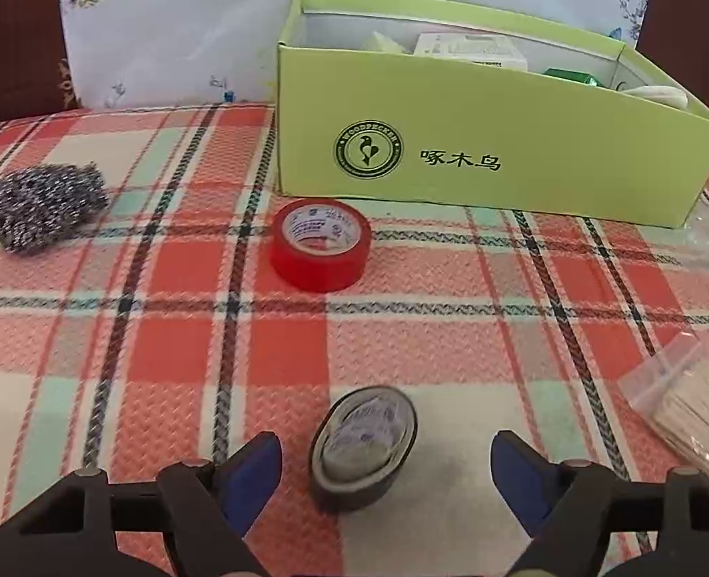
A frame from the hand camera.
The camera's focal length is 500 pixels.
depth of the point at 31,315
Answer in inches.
7.8 in
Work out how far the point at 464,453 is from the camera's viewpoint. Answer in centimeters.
17.4 cm
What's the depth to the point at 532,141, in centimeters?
25.0 cm
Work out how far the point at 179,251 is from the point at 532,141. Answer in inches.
7.6 in
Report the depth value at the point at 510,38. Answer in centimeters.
34.8 cm
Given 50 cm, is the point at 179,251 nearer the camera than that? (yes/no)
yes
